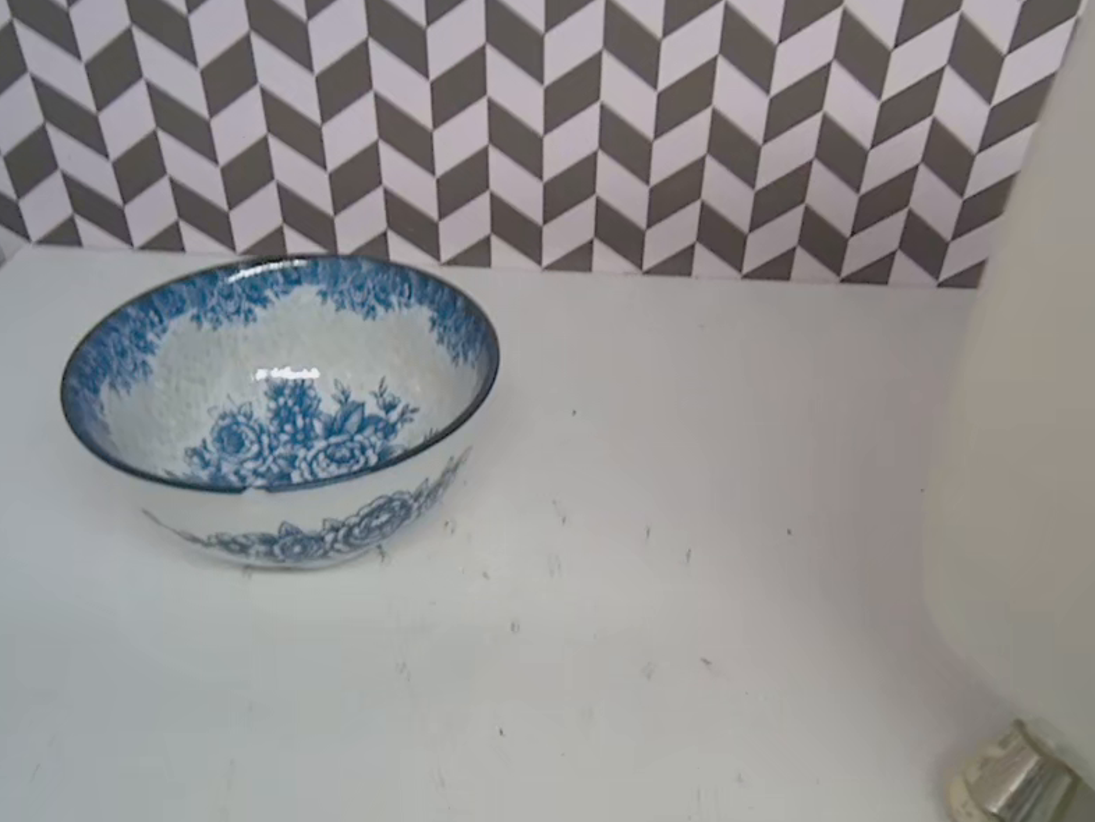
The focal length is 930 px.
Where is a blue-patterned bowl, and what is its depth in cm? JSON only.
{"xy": [275, 389], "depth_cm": 31.5}
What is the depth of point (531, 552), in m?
0.294
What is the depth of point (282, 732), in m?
0.243
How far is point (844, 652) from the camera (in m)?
0.270
